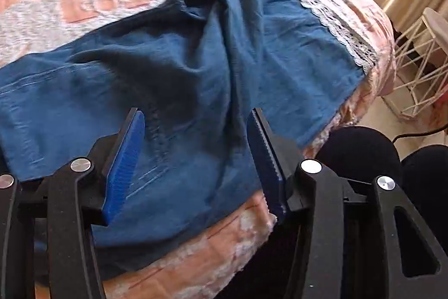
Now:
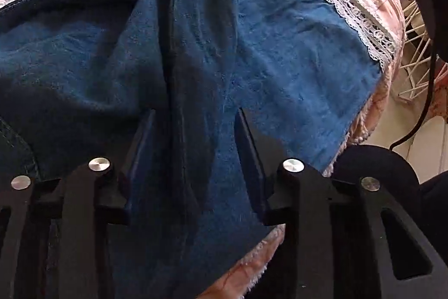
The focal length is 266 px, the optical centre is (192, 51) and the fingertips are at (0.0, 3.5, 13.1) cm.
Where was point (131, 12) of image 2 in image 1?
[203, 29]
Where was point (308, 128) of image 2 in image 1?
[308, 103]
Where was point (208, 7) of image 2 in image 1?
[246, 27]
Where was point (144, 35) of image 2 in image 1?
[216, 43]
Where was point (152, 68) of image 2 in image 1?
[222, 59]
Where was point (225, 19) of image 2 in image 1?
[256, 34]
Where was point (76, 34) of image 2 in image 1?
[173, 39]
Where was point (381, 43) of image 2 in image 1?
[364, 54]
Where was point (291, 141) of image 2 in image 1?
[296, 109]
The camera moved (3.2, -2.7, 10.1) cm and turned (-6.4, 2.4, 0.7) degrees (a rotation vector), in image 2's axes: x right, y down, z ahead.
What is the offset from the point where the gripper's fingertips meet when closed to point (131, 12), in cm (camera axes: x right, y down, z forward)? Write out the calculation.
Same point in image 1: (203, 29)
Lens distortion: small
With the camera's turn undone = (203, 29) rotated by (6.4, -2.4, -0.7) degrees = (191, -1)
Parallax in x = 191 - 131 = 60 px
Pixels from centre = 191 - 192 = -1 px
Depth = (focal length * move right - pixels from centre * move ahead) / parallax = (266 * 3.2 - (-1) * 10.1) / 60 = (851.2 - (-10.1)) / 60 = 861.3 / 60 = 14.4 cm
Right of the camera = (x - centre x) * depth / focal length = (131 - 192) * 14.4 / 266 = -3.3 cm
Down from the camera = (y - centre y) * depth / focal length = (12 - 51) * 14.4 / 266 = -2.1 cm
Offset = (right, down, depth) - fingertips = (-3.3, -2.1, 14.4) - (0.0, 3.5, 13.1) = (-3.3, -5.6, 1.3) cm
If I closed now, would that point be between the fingertips? no
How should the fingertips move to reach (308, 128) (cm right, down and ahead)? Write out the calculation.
Same point in image 1: (308, 103)
Lens distortion: noticeable, but triangulation still works here
With the camera's turn undone = (308, 103) rotated by (6.4, -2.4, -0.7) degrees = (294, 71)
Parallax in y = 71 - 128 = -57 px
Pixels from centre = 71 - 51 = 20 px
Depth = (focal length * move down - pixels from centre * move ahead) / parallax = (266 * (-2.7) - 20 * 10.1) / (-57) = (-718.2 - 202) / (-57) = -920.2 / (-57) = 16.1 cm
Right of the camera ≈ 7.8 cm
Down from the camera ≈ 5.2 cm
Offset = (right, down, depth) - fingertips = (7.8, 5.2, 16.1) - (0.0, 3.5, 13.1) = (7.8, 1.7, 3.0) cm
If I closed now, would that point be between the fingertips? no
